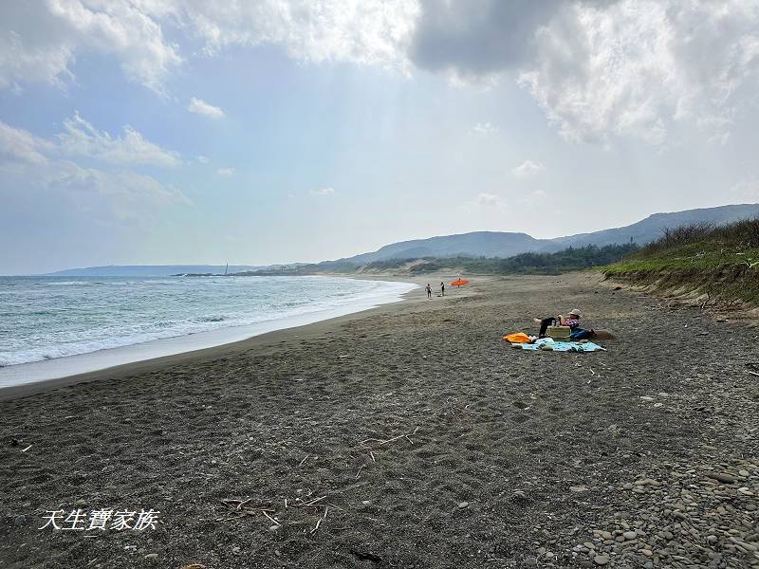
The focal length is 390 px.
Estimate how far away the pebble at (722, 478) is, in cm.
396.3
